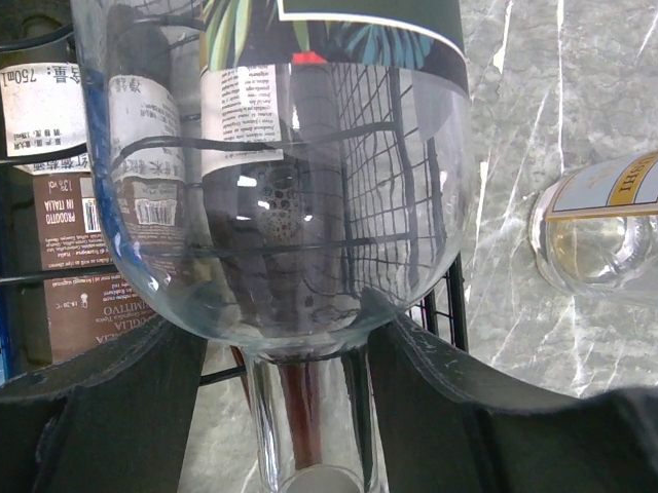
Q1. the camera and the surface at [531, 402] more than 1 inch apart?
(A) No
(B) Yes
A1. (B)

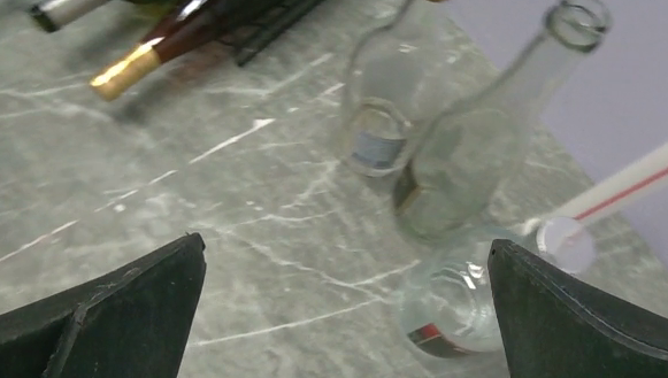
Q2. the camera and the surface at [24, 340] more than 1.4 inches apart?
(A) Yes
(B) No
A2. (A)

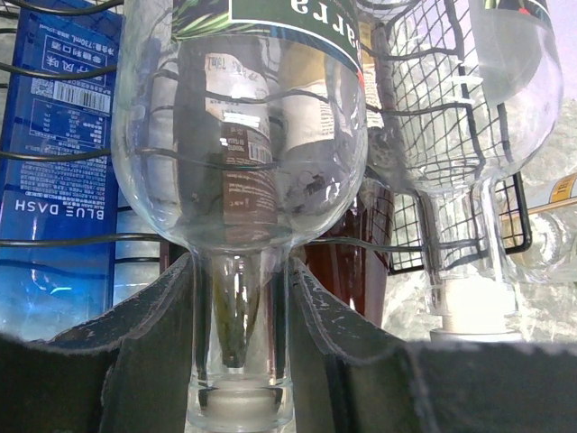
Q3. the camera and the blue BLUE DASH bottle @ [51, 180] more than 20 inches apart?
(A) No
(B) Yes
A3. (A)

